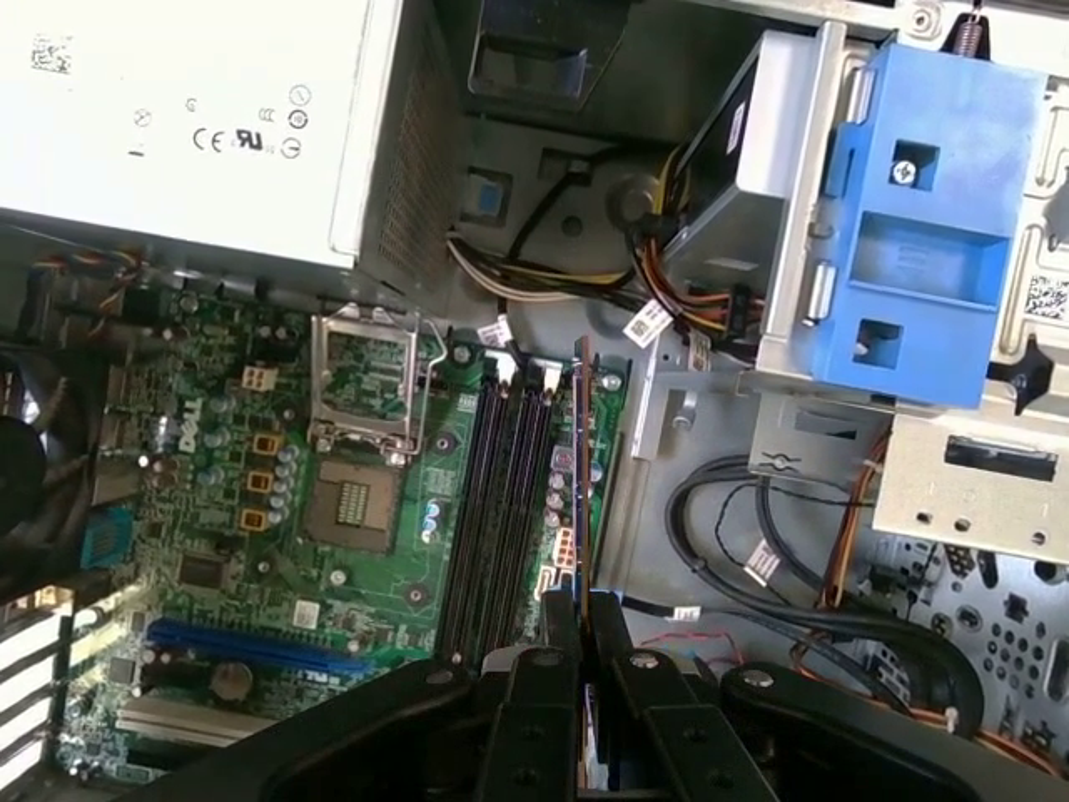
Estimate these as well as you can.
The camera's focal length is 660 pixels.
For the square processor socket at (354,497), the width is 4.0 cm.
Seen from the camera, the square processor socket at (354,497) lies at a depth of 31.5 cm.
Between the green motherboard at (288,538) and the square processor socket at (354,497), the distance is 3.9 cm.
